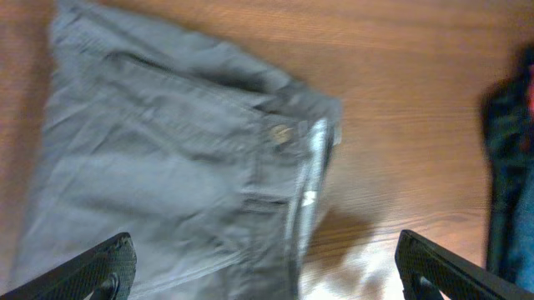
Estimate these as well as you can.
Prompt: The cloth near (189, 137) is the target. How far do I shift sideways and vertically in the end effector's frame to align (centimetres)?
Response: left: 7.0 cm / down: 2.4 cm

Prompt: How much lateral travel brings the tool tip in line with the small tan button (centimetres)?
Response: right: 1.3 cm

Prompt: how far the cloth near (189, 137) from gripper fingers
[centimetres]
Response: about 17.0 cm

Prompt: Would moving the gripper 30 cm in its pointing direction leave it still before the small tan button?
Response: no

